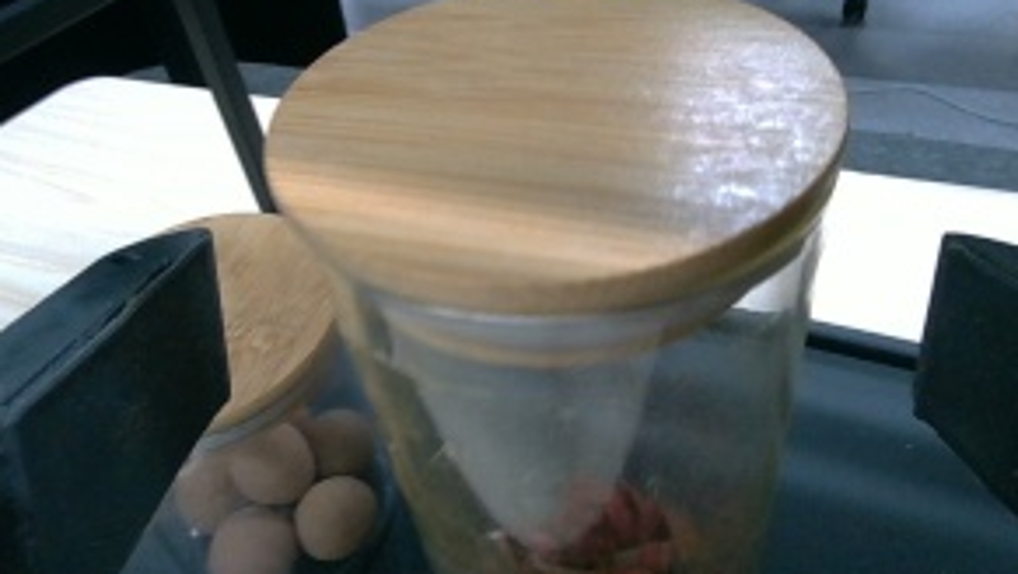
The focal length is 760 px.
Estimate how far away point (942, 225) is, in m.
0.308
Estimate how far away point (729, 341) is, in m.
0.082
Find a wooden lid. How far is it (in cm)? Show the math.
Pixel: (554, 152)
Opposite edges: (271, 147), (841, 147)
Apparent size = 841 − 271 = 570 px
True size ≈ 6.2 cm
Depth = focal length × true size ÷ apparent size = 760 × 6.2 ÷ 570 = 8.3 cm
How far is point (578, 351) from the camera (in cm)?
7.5
